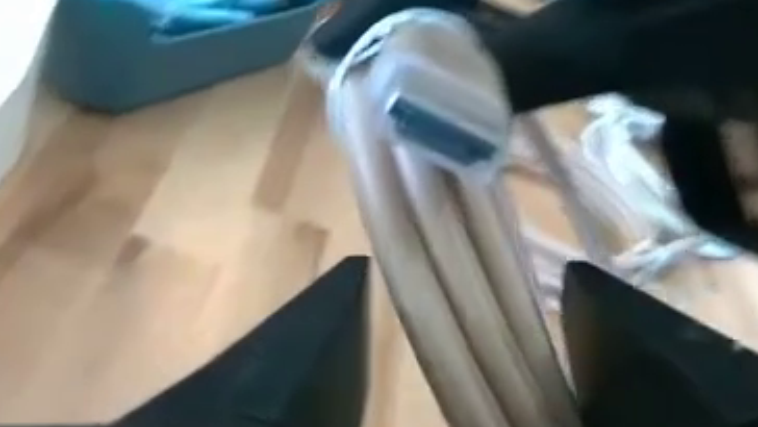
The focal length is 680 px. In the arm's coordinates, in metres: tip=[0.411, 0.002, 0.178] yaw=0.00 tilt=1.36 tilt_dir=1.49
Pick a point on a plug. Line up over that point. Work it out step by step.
Plug: at (444, 111)
Spot straight below the gripper: below the image
Error right in the image ≈ -0.017 m
Error up in the image ≈ -0.001 m
Image right, in the arm's axes = (cos(yaw), sin(yaw)) = (cos(0.00), sin(0.00)) = (1.000, 0.000)
Image up, in the arm's axes = (-sin(yaw), cos(yaw)) = (0.000, 1.000)
Move = error right × image right + error up × image up = -0.017 × (1.000, 0.000) + (-0.001) × (0.000, 1.000) = (-0.017, -0.001) m
Goal = tip + move = (0.411, 0.002) + (-0.017, -0.001) = (0.394, 0.001) m
Length of the move = √((-0.017)² + (-0.001)²) = 0.017 m
Lined up before the move (within 0.02 m)? 0.017 < 0.02, so yes
